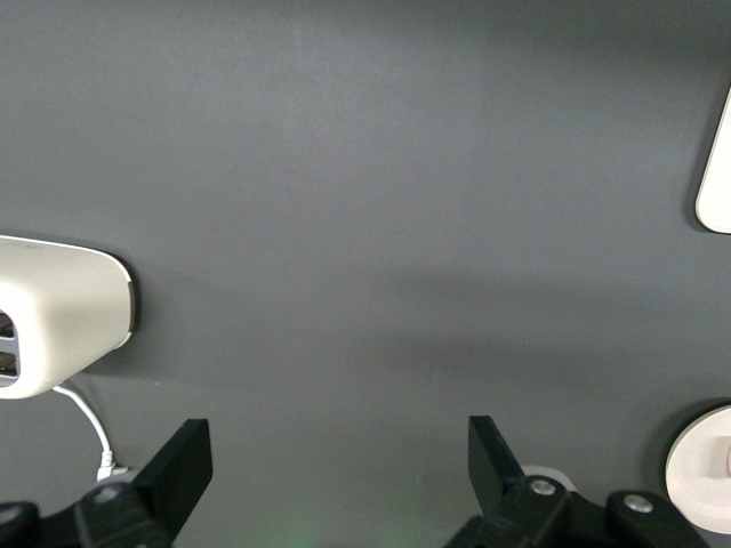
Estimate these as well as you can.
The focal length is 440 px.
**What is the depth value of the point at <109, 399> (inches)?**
24.5

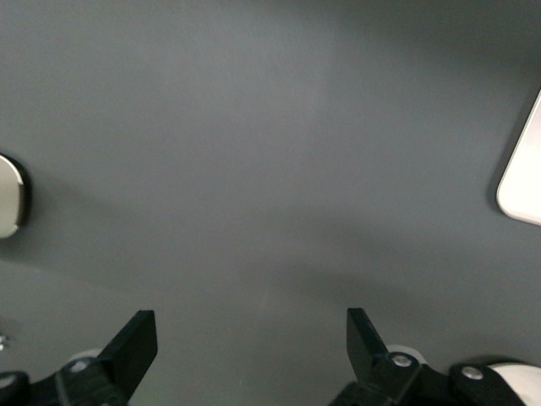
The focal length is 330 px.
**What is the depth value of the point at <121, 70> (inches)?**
18.1

